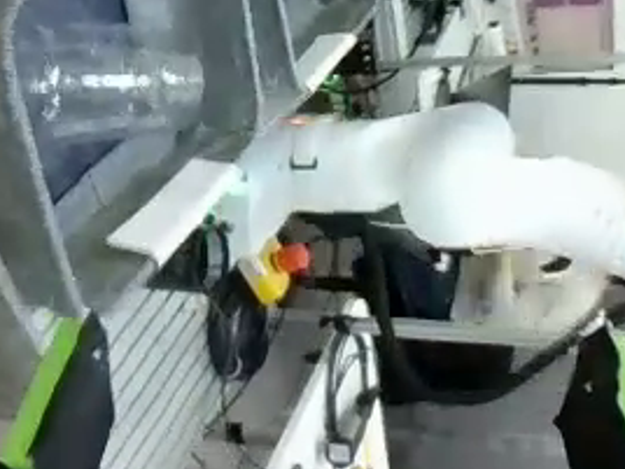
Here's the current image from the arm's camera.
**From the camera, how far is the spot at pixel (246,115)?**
0.69 meters.

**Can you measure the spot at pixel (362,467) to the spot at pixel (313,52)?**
0.90 meters.

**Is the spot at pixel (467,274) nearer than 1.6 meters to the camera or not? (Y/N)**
N.

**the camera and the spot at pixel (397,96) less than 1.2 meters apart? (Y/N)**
N.

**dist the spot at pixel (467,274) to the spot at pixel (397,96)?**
0.60 meters.

